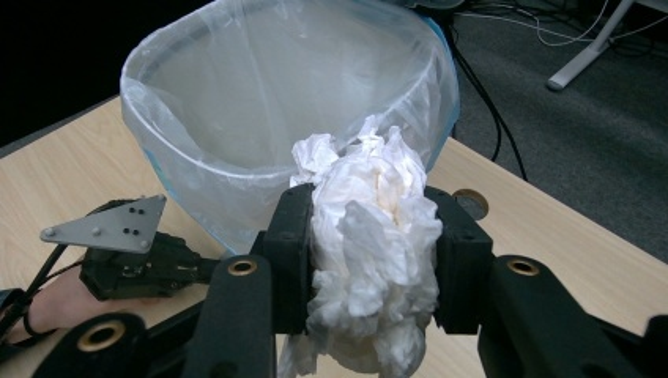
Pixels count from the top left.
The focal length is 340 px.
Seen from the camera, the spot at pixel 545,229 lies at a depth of 42.5 cm.
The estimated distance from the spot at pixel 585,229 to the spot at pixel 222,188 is 44.7 cm.
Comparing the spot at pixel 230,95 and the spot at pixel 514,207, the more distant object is the spot at pixel 514,207.
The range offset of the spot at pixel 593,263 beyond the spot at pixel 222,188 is 21.4 cm.
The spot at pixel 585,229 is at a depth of 42.4 cm.
